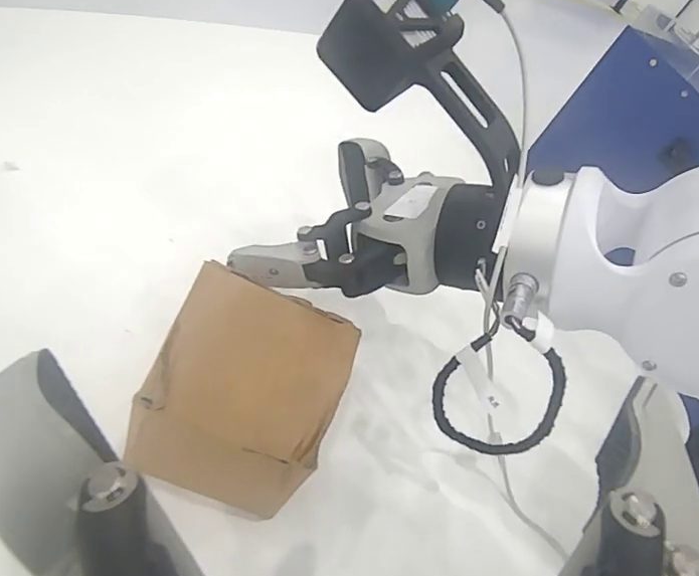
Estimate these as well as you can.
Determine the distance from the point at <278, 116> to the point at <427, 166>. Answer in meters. 0.163 m.
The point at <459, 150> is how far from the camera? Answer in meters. 0.585 m.
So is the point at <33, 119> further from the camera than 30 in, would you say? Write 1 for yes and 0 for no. 0
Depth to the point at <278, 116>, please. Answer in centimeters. 48.2 cm.
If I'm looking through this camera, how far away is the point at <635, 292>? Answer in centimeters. 19.0 cm.
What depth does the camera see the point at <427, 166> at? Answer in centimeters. 53.5 cm.
